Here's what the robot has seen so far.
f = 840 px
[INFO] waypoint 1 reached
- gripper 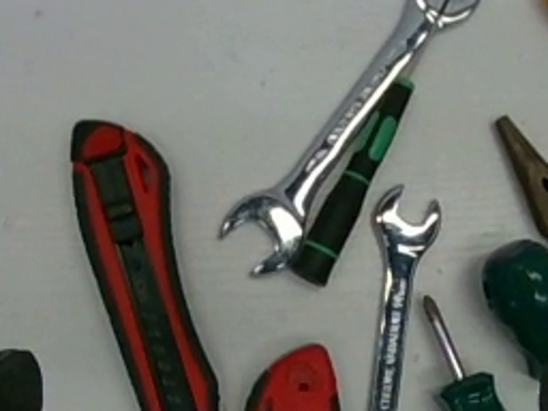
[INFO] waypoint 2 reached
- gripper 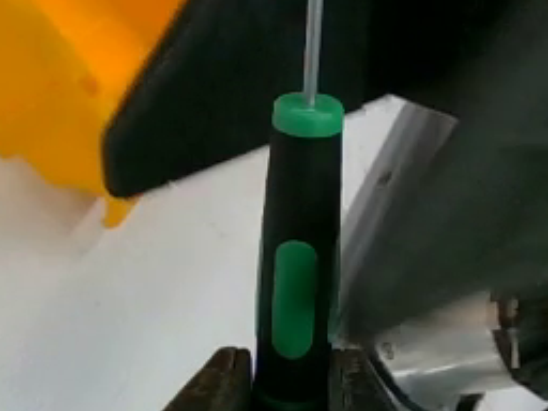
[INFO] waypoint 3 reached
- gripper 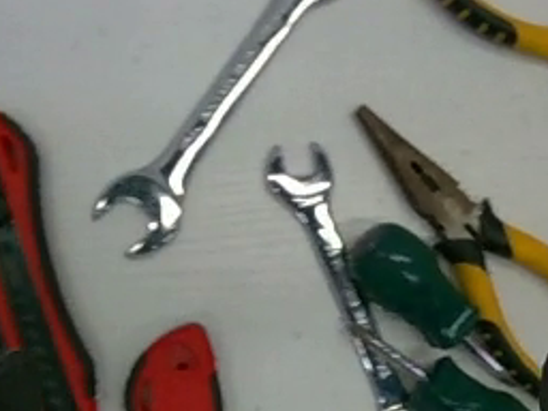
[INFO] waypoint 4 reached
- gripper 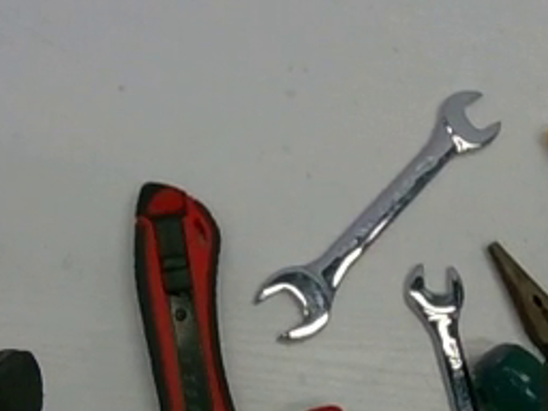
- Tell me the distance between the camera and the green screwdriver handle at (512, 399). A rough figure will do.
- 37 cm.
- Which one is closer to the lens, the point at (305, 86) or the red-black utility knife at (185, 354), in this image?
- The red-black utility knife at (185, 354).
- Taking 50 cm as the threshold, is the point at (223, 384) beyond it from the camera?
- No.
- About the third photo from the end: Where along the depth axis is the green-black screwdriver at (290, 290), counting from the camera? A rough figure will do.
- 13 cm.
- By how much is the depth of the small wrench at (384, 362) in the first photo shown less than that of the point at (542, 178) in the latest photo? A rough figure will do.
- 9 cm.
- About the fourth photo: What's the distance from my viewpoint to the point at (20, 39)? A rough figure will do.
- 42 cm.
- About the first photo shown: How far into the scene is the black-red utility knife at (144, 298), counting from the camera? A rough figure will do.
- 34 cm.
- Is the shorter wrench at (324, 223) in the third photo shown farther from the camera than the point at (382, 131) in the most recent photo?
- No.
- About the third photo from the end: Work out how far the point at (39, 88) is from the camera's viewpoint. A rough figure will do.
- 33 cm.
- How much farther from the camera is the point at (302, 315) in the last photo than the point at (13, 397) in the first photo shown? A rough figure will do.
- 26 cm.
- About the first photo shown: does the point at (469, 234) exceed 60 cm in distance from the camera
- No.
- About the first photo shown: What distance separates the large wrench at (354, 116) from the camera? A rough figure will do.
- 37 cm.
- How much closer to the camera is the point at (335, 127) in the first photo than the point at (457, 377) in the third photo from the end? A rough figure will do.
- 10 cm.
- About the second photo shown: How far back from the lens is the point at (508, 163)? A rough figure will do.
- 12 cm.
